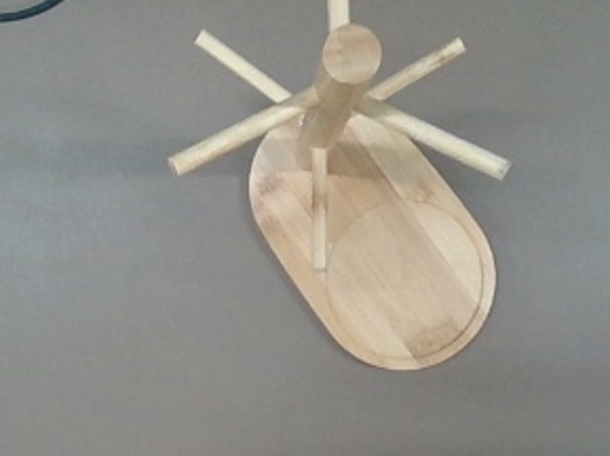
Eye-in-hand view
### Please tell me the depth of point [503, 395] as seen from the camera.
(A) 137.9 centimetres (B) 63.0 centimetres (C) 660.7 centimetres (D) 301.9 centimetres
(B)

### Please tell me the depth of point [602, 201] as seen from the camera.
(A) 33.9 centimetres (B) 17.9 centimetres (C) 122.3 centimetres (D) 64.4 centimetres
(D)

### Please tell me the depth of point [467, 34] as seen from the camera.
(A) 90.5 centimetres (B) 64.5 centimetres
(B)

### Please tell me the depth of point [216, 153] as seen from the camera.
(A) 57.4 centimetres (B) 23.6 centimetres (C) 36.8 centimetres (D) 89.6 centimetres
(C)

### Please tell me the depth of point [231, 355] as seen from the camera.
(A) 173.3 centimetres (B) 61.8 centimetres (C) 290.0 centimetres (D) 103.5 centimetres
(B)

